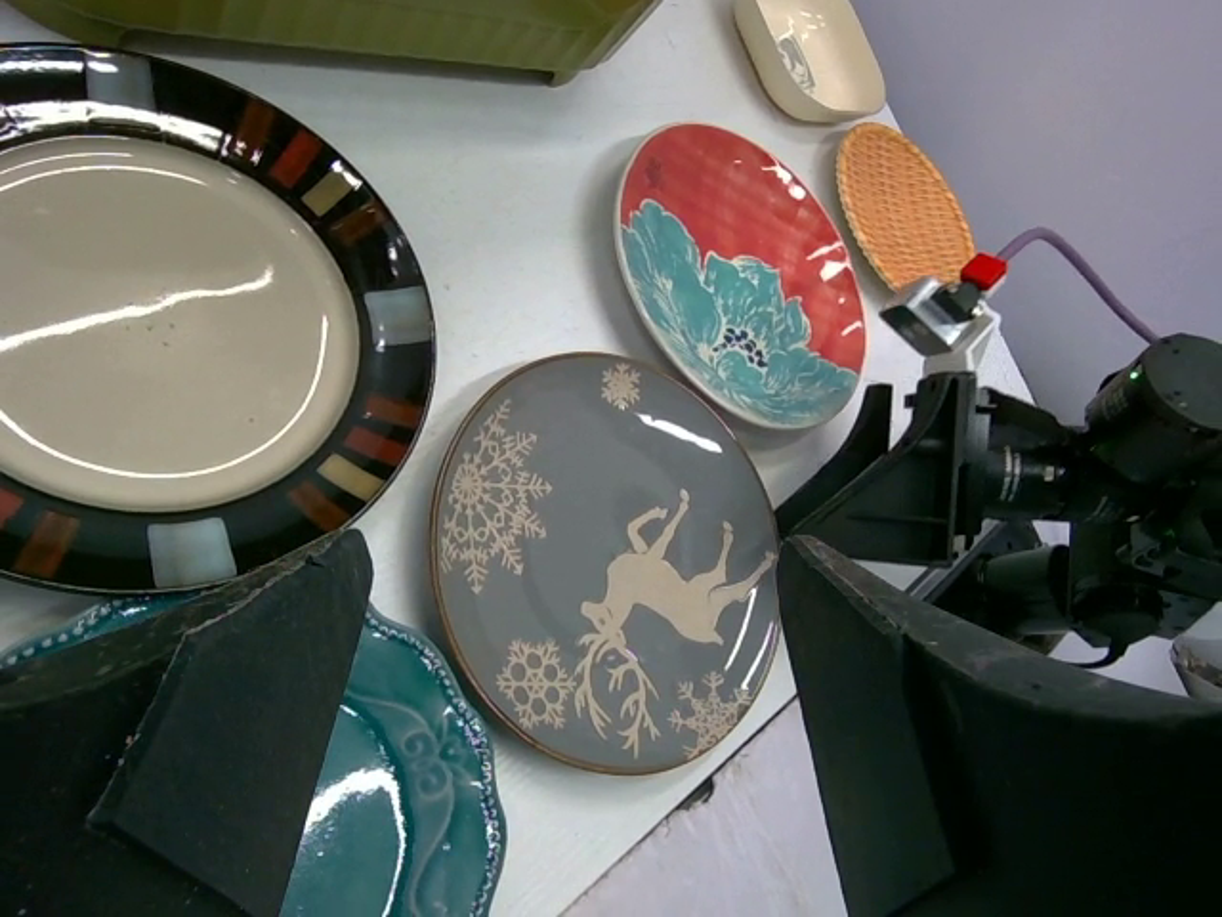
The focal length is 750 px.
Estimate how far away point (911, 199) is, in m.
0.654
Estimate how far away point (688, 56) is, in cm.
54.9
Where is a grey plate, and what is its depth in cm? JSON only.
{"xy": [604, 530], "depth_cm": 39.4}
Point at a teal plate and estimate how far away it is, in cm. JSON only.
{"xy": [405, 822], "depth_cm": 30.0}
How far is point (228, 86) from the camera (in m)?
0.319
